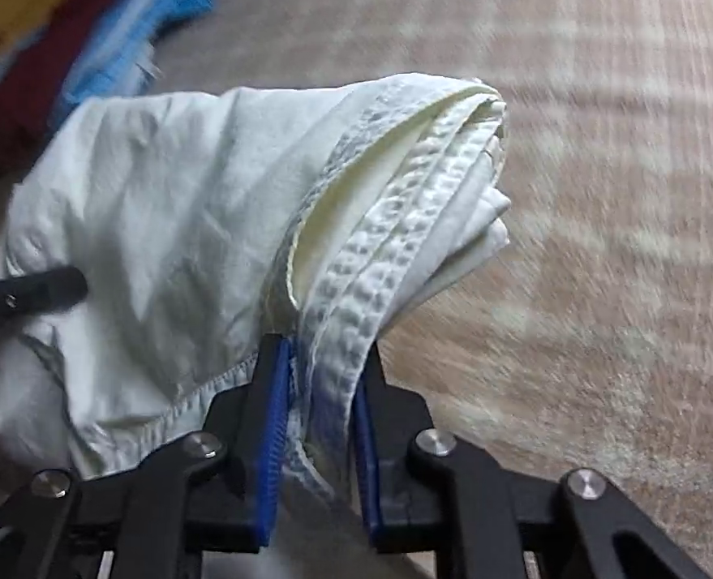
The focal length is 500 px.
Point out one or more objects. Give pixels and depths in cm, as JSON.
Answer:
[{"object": "garment", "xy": [187, 229], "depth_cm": 14.8}]

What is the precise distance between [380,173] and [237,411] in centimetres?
6.8

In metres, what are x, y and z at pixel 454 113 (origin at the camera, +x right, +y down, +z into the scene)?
(0.026, -0.045, 0.122)

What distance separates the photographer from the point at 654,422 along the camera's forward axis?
141mm

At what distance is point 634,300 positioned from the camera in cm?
15.8

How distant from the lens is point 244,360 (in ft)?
0.42

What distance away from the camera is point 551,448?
0.500 feet

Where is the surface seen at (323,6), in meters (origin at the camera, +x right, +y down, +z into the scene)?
(-0.021, -0.200, 0.314)

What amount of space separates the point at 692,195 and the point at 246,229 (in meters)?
0.17

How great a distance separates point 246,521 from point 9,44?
0.77 meters

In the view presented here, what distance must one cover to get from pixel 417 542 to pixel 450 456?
0.60 inches

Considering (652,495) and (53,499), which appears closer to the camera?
(53,499)

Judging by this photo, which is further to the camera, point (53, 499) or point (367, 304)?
point (367, 304)

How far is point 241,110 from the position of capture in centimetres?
15.6

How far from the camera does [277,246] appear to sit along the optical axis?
0.13m

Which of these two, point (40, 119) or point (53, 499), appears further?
point (40, 119)

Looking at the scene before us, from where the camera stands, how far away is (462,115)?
0.12 m

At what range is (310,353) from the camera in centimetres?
11.5
